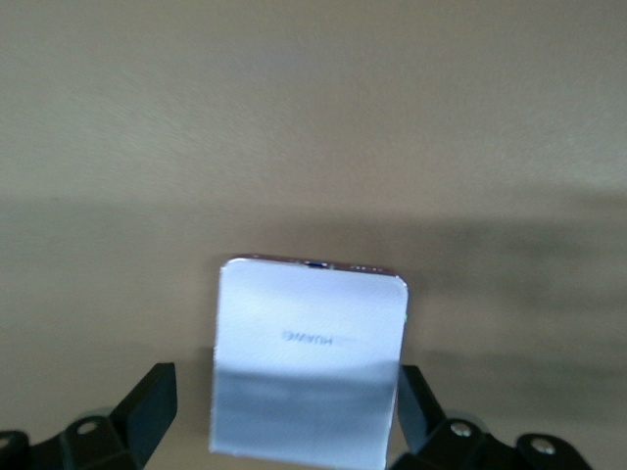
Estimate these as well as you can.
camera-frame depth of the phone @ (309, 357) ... 155 millimetres.
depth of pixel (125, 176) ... 164 millimetres.
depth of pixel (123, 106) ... 160 millimetres.
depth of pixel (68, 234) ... 168 millimetres.
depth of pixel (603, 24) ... 151 millimetres.
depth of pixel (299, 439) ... 159 millimetres.
